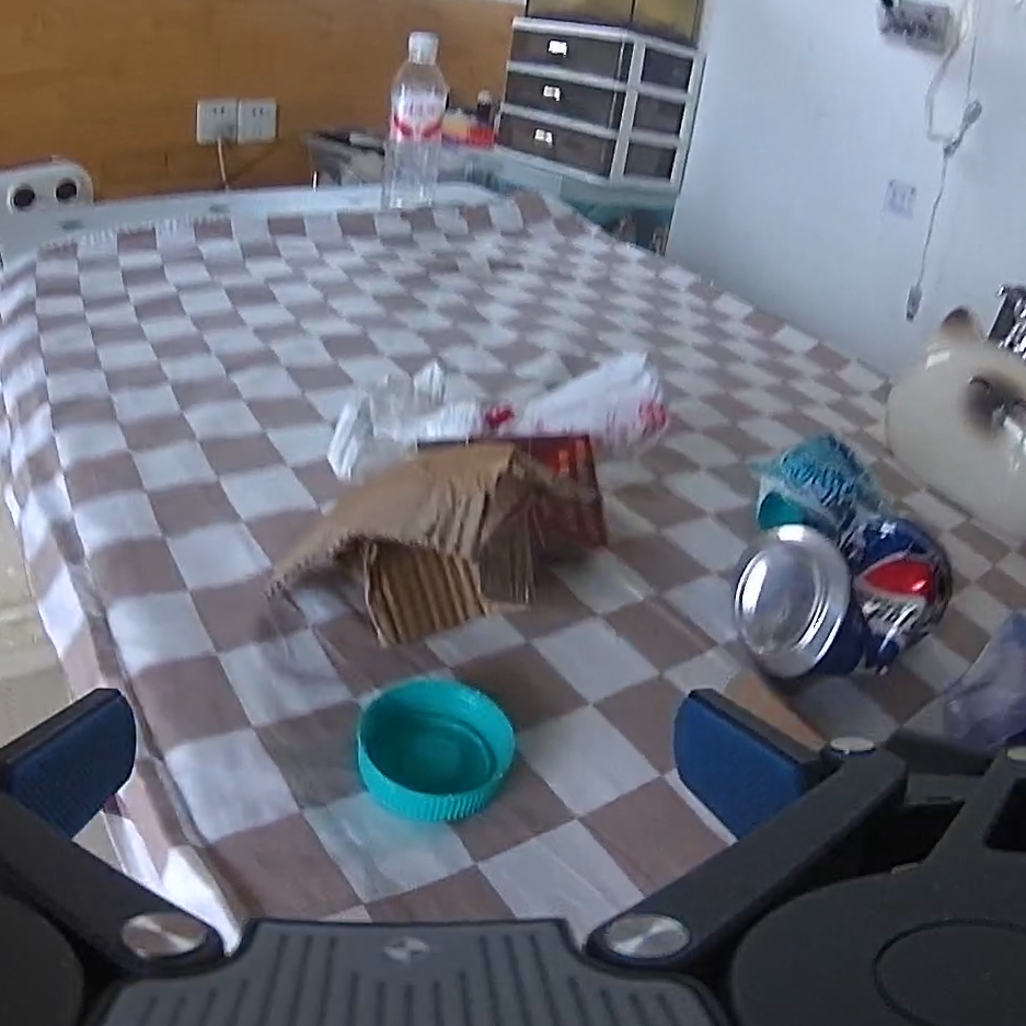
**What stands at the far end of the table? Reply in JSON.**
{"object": "clear plastic bottle with a red and white label"}

**What does the teal lid near (434,749) measure across in inches? Reply in plain English.**
Close to 2.0 inches.

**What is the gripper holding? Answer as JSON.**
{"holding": null}

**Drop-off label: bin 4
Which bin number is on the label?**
Bin 4

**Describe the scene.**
A gripper faces a table covered with a brown and white checkered cloth. Assorted litter lies on it, including torn cardboard, crumpled plastic, a dented soda can and a teal cap. Behind the table are a wood-toned wall, a set of drawers and a pale wall with hanging cables.

